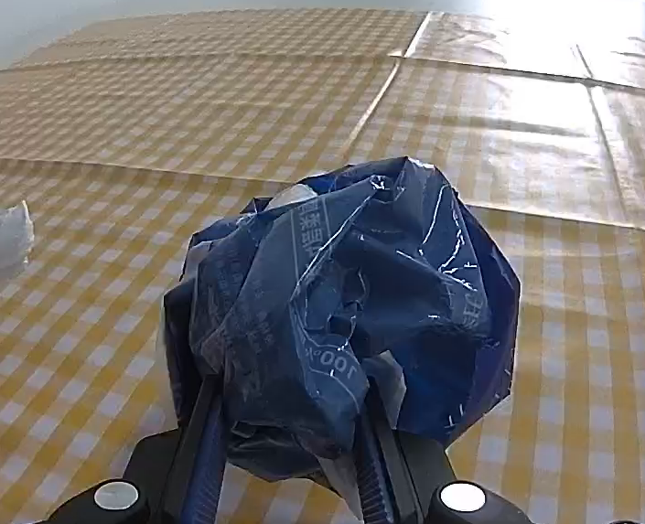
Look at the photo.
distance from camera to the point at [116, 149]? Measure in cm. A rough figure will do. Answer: 43 centimeters
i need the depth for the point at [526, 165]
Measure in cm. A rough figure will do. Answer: 37 centimeters
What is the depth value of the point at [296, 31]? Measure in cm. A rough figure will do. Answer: 69 centimeters
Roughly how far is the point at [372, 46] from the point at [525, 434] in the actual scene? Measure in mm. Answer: 518 millimeters
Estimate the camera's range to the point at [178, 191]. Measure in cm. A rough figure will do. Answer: 37 centimeters
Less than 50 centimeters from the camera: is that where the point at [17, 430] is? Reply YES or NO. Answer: YES
